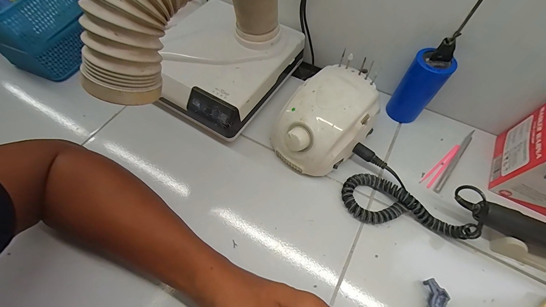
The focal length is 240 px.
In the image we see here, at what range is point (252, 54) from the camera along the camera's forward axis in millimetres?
356

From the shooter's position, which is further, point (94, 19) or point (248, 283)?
point (248, 283)

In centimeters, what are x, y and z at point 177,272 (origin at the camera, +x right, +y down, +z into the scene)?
(-9.1, 11.3, 23.3)

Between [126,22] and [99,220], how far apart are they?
0.642ft

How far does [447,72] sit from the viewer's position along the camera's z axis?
30.8 cm

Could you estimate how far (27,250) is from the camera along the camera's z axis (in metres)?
0.285

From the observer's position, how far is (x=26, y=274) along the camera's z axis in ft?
0.916

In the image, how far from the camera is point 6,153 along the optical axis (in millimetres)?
239

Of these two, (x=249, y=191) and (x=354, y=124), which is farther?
(x=249, y=191)

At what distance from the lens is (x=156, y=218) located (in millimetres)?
254

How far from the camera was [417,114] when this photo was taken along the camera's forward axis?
37.3 centimetres

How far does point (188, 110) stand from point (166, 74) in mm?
52

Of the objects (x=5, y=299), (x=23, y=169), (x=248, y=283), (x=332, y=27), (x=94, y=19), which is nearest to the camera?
(x=94, y=19)

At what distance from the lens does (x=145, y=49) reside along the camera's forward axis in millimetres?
192

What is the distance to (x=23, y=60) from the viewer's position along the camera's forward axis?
0.369 metres

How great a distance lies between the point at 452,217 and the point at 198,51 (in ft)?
1.370

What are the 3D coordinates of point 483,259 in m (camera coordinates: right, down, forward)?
(0.245, 0.123, 0.286)

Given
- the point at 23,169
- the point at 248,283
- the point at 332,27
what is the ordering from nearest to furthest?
the point at 248,283 → the point at 23,169 → the point at 332,27

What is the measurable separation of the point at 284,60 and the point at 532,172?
331 millimetres

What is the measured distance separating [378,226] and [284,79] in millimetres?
258

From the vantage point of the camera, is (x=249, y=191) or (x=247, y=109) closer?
(x=247, y=109)

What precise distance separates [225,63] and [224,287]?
28.3 cm

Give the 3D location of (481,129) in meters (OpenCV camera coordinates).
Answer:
(0.318, -0.036, 0.373)
